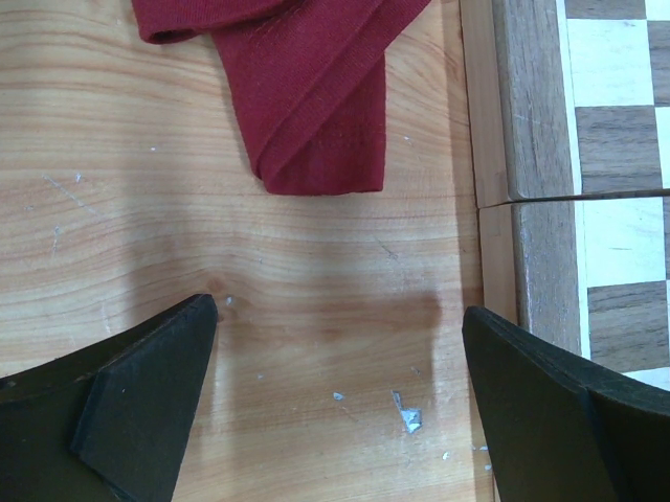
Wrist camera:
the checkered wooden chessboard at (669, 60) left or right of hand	right
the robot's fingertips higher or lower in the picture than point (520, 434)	higher
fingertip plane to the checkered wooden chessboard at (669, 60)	7.0 centimetres
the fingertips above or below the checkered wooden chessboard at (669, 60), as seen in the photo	below
